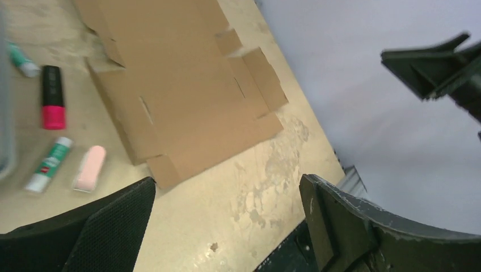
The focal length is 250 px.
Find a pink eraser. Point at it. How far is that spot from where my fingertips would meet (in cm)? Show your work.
Where the fingertips would meet: pixel (231, 177), depth ≈ 14.8 cm
Pink eraser: pixel (92, 161), depth ≈ 34.7 cm
Ahead = object depth - fingertip depth = 34.7 - 14.8 = 19.9 cm
Right of the fingertips ≈ -20.8 cm
Down from the fingertips ≈ 1.1 cm
Straight-line distance = √(ahead² + right² + down²) = √(19.9² + (-20.8)² + 1.1²) = 28.8 cm
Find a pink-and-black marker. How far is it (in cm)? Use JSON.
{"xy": [52, 90], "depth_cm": 36.6}
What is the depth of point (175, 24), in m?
0.58
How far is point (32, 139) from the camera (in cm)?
34.3
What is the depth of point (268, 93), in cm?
68.1
